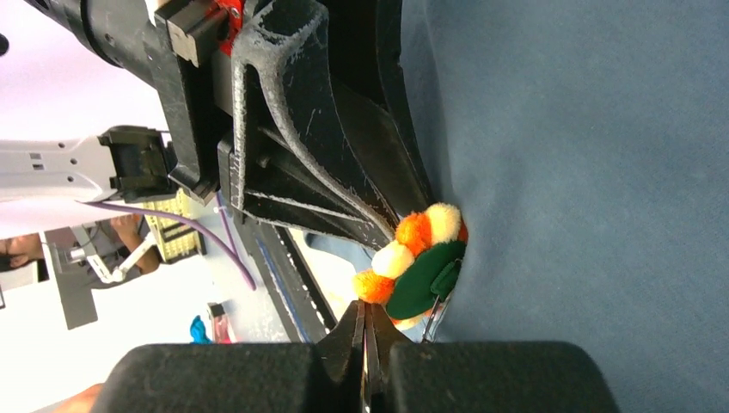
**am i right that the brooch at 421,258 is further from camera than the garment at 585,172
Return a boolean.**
True

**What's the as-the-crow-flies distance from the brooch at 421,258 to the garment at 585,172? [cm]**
Around 6 centimetres.

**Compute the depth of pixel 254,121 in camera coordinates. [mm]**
Around 104 millimetres.

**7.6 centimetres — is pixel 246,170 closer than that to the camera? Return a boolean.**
False

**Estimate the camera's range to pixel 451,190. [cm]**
Around 17 centimetres.

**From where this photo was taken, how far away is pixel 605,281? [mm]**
Around 120 millimetres.

